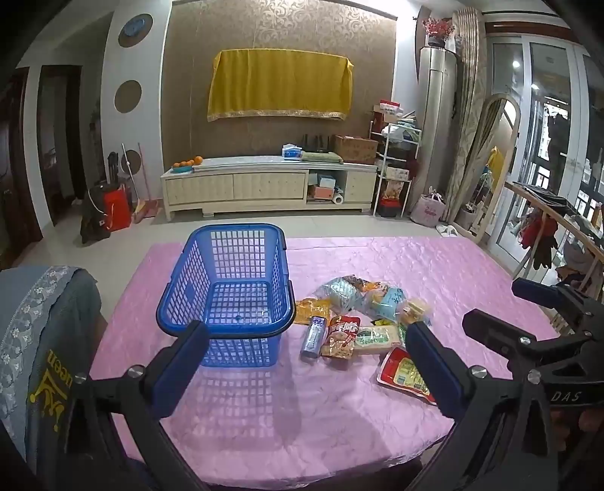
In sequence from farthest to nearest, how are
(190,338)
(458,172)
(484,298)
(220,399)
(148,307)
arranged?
(458,172) > (484,298) > (148,307) > (220,399) > (190,338)

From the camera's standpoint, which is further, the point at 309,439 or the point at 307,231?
the point at 307,231

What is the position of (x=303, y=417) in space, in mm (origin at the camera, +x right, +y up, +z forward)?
(-2, -218, 257)

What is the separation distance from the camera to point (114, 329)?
0.323 meters

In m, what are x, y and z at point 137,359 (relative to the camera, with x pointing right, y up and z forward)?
(-0.282, -0.176, 0.285)

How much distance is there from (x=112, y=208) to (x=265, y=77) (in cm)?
165.4

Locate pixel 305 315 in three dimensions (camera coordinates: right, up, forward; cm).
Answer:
(0.0, -11.1, 41.5)

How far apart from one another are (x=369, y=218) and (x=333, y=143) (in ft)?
2.463

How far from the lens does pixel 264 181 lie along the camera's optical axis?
1.705m

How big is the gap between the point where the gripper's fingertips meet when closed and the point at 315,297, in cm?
33.9

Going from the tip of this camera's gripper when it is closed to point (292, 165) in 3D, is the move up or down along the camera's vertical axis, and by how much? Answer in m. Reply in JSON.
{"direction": "up", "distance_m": 0.705}

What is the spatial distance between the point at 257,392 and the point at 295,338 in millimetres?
119

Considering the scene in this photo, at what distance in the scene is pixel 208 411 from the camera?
0.245m

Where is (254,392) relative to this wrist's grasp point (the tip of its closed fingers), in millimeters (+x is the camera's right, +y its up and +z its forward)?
(-72, -161, 153)

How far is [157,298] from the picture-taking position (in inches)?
16.33

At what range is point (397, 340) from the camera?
35.8 cm

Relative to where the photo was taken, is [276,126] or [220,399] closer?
[220,399]

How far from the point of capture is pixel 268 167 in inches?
64.49

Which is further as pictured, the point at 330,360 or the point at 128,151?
the point at 128,151

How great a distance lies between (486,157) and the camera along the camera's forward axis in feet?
5.287

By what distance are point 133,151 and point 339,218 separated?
200.6 cm

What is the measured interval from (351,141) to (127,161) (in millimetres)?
2008

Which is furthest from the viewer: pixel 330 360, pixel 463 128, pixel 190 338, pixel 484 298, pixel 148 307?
pixel 463 128

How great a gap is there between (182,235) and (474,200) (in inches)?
112.09

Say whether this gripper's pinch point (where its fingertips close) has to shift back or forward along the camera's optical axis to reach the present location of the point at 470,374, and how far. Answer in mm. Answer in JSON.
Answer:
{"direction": "back", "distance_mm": 71}

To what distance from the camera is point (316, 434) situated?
0.237m

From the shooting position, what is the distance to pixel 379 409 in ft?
0.876
